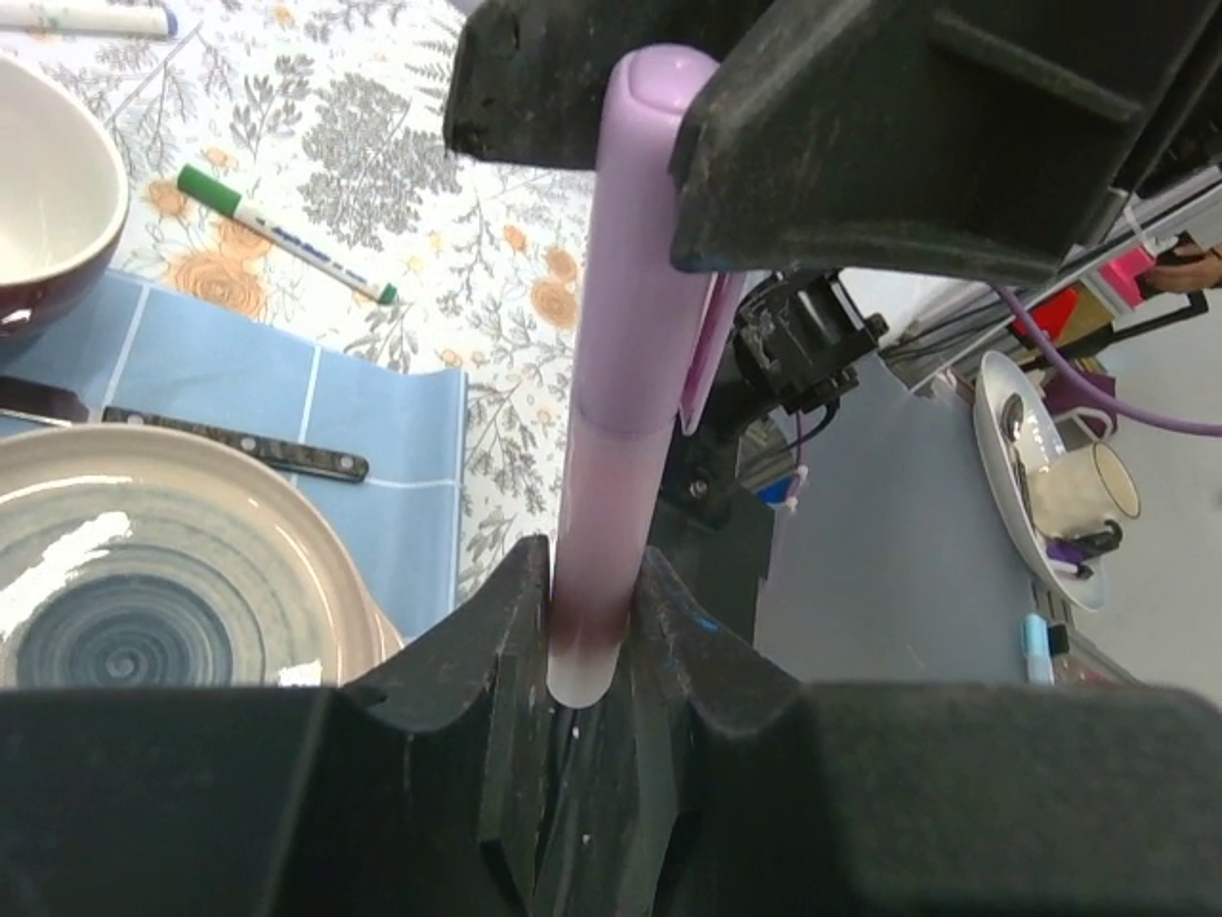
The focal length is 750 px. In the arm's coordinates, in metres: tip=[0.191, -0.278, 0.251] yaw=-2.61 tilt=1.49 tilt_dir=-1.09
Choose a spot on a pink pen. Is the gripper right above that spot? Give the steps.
Pink pen: pixel (655, 323)
Spot straight below the gripper: (286, 760)
Offset right in the picture ≈ -0.036 m, ignoring height (the point only appears right of the landing spot because of the viewpoint)
Offset up in the picture ≈ -0.010 m, ignoring height (the point only appears above the landing spot because of the viewpoint)
Picture right, in the arm's axes = (cos(yaw), sin(yaw)) = (cos(-2.61), sin(-2.61)) = (-0.862, -0.507)
Picture up, in the arm's axes = (-sin(yaw), cos(yaw)) = (0.507, -0.862)
Move = offset right * picture right + offset up * picture up = -0.036 * (-0.862, -0.507) + (-0.010) * (0.507, -0.862) = (0.026, 0.027) m
Goal = tip + move = (0.191, -0.278) + (0.026, 0.027) = (0.217, -0.251) m
Length of the move = sqrt(0.026^2 + 0.027^2) = 0.037 m
Lined up (within 0.02 m)? 0.037 >= 0.02, so no
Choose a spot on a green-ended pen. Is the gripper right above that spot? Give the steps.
Green-ended pen: pixel (197, 182)
Spot straight below the gripper: (286, 760)
Offset right in the picture ≈ -0.114 m
Offset up in the picture ≈ 0.266 m
Picture right, in the arm's axes = (cos(yaw), sin(yaw)) = (cos(-2.61), sin(-2.61)) = (-0.862, -0.507)
Picture up, in the arm's axes = (-sin(yaw), cos(yaw)) = (0.507, -0.862)
Move = offset right * picture right + offset up * picture up = -0.114 * (-0.862, -0.507) + 0.266 * (0.507, -0.862) = (0.233, -0.171) m
Goal = tip + move = (0.191, -0.278) + (0.233, -0.171) = (0.424, -0.449) m
Length of the move = sqrt(0.233^2 + (-0.171)^2) = 0.289 m
Lined up (within 0.02 m)? 0.289 >= 0.02, so no
